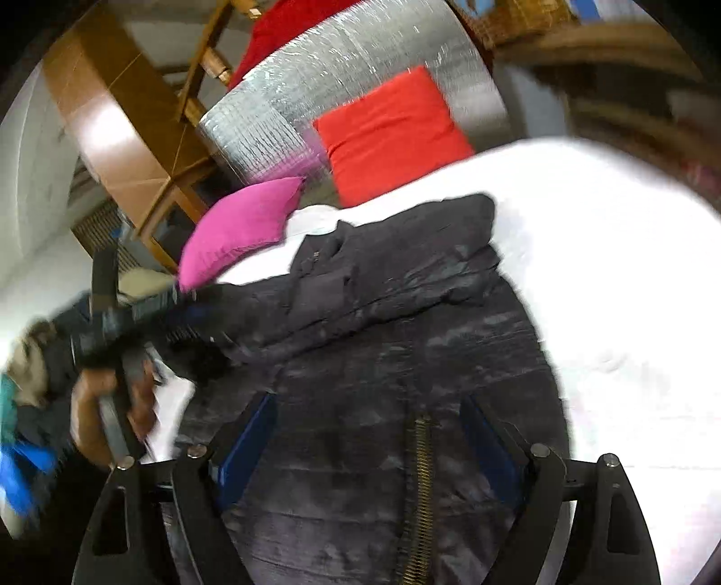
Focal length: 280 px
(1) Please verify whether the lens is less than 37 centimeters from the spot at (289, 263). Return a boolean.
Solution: False
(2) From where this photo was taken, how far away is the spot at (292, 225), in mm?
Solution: 646
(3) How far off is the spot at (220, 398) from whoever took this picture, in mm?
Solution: 350
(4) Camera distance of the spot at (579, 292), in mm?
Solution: 194
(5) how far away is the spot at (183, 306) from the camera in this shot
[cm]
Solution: 23.7
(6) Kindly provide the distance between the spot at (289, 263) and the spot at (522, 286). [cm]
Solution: 47.2
